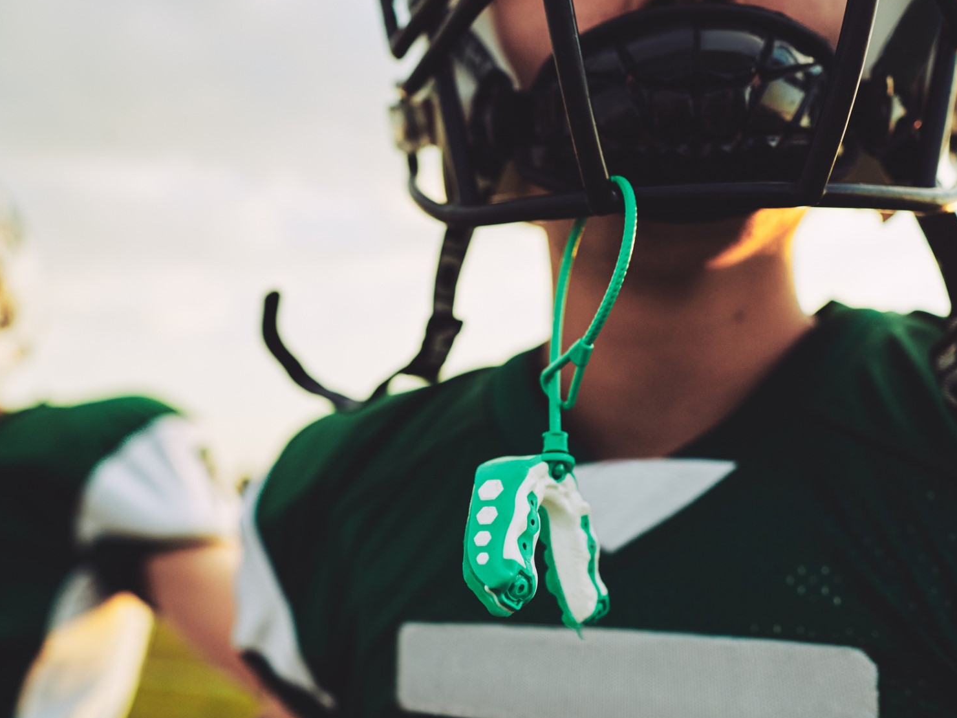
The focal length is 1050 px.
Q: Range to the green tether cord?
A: The depth at the green tether cord is 16.0 inches.
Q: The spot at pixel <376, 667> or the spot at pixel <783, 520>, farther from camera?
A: Comparing the spot at pixel <376, 667> with the spot at pixel <783, 520>, the object at greater depth is the spot at pixel <376, 667>.
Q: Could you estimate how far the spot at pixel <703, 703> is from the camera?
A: From the viewpoint of this photo, the spot at pixel <703, 703> is 18.8 inches away.
